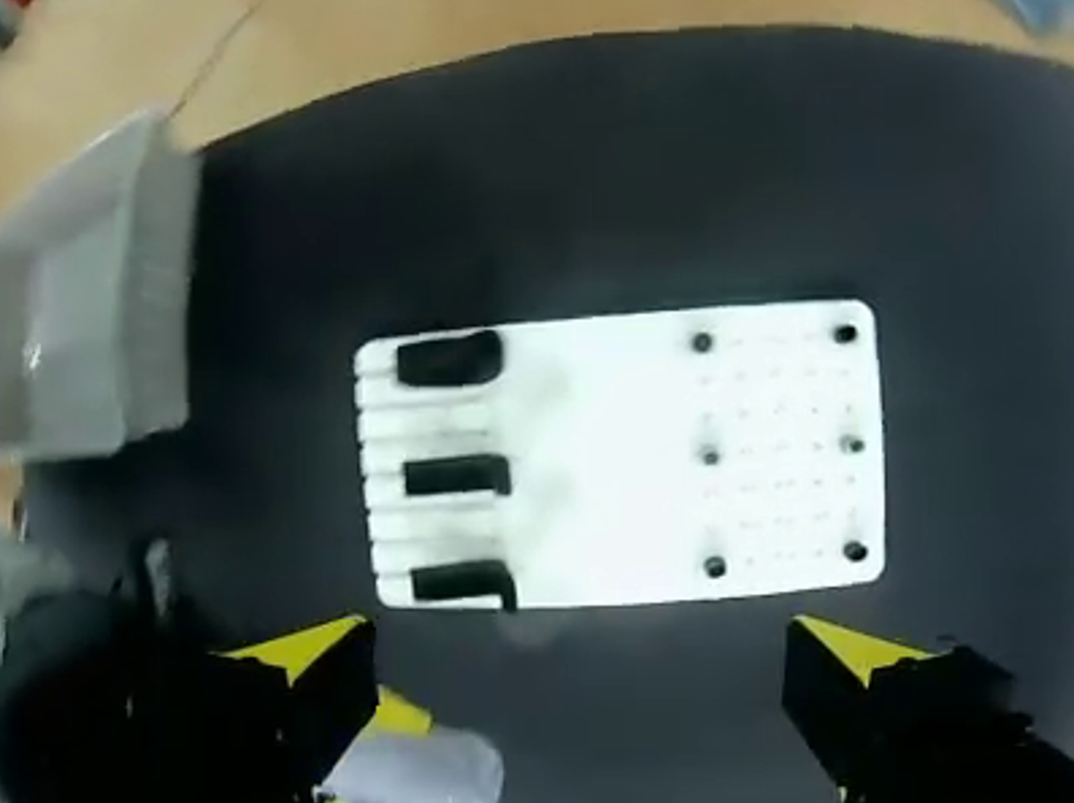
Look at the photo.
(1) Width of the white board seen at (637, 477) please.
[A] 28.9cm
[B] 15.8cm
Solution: B
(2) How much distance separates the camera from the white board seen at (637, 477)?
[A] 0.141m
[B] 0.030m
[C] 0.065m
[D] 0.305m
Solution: D
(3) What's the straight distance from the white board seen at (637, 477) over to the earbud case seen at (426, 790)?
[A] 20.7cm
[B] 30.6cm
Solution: A
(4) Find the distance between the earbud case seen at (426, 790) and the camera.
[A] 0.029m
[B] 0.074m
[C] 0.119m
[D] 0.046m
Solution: C
